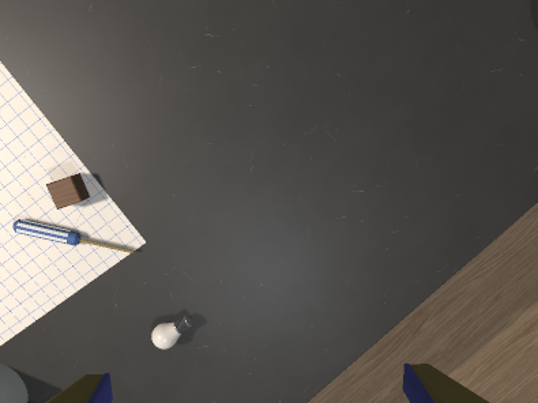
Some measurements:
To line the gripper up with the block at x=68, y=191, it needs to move 169 mm to the left.
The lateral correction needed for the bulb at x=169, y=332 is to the left.
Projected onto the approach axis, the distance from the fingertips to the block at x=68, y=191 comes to 285 mm.
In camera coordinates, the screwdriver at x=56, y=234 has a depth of 426 mm.
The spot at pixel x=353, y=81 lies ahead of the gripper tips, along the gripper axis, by 314 mm.
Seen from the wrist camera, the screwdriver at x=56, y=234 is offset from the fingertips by 190 mm to the left.
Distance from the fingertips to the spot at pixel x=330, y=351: 365 mm.
